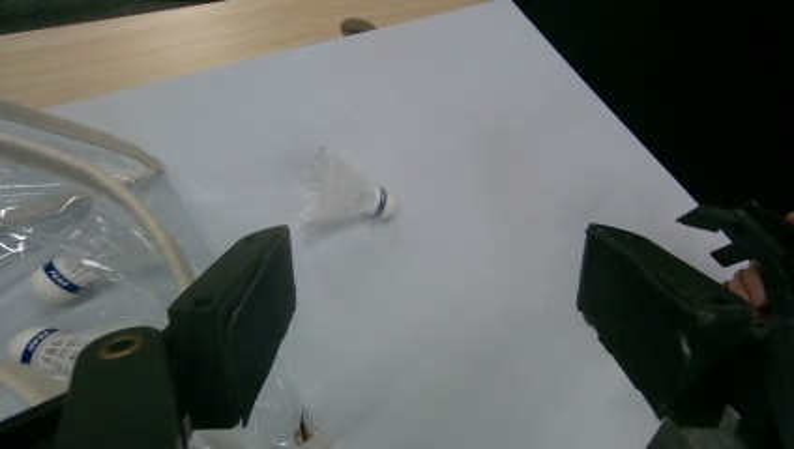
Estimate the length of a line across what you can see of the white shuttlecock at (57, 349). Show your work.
True span: about 2.5 cm
Opposite edges: (56, 373), (58, 330)
Apparent span = sqrt((58 - 56)^2 + (373 - 330)^2) = 43 px
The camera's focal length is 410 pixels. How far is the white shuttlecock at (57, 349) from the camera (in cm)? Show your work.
Depth = focal length * true span / apparent span = 410 * 2.5 / 43 = 23.8 cm
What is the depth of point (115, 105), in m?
0.328
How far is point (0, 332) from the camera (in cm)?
24.6
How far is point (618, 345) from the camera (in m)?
0.083
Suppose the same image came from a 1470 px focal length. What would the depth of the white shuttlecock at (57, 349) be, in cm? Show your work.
Depth = focal length * true span / apparent span = 1470 * 2.5 / 43 = 85.5 cm
